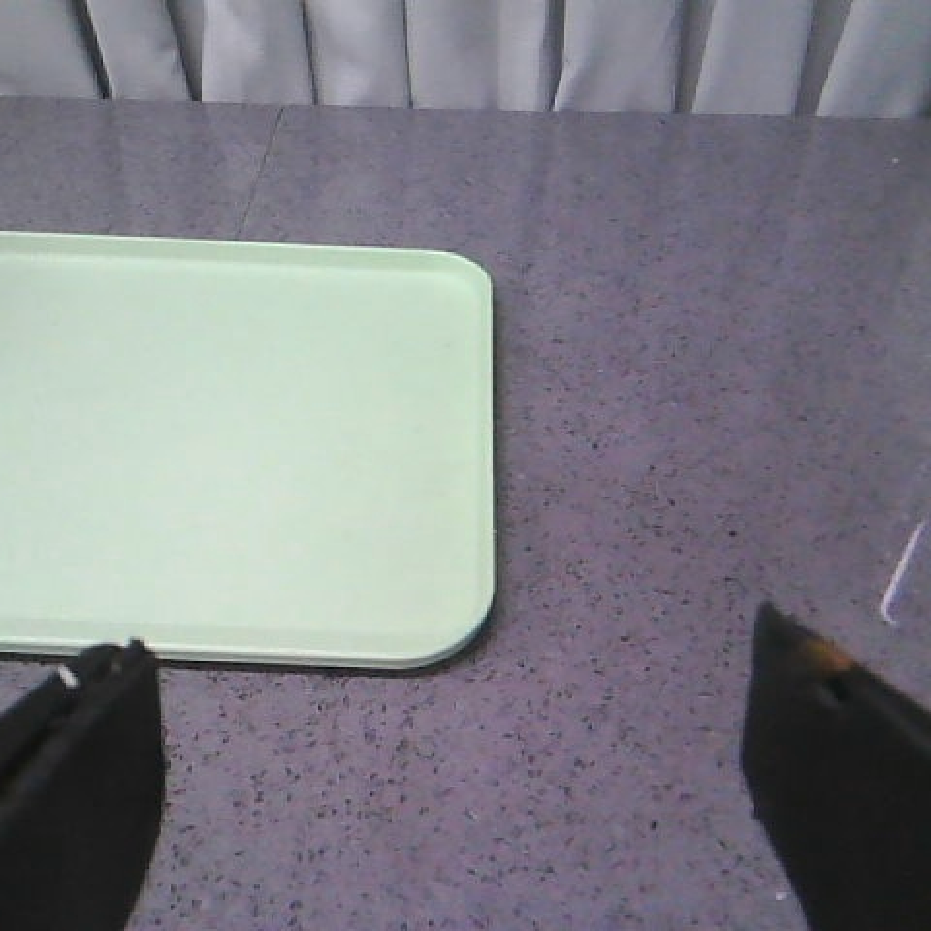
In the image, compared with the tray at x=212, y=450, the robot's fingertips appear lower.
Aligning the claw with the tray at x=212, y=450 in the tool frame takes 10 cm left and 7 cm down.
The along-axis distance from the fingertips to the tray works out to 28 cm.
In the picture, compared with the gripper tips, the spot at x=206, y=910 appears lower.
